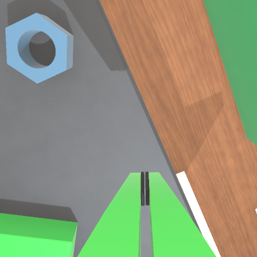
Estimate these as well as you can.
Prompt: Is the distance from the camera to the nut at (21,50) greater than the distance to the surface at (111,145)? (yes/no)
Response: No.

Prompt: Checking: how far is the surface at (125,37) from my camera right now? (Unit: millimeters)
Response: Approximately 1051 mm.

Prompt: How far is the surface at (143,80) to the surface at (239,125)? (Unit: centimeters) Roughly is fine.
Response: Approximately 49 cm.

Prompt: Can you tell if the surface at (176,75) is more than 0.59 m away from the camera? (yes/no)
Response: Yes.

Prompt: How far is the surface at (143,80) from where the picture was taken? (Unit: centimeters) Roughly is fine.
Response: Approximately 110 cm.

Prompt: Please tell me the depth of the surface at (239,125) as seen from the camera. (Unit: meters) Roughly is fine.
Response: Approximately 1.17 m.

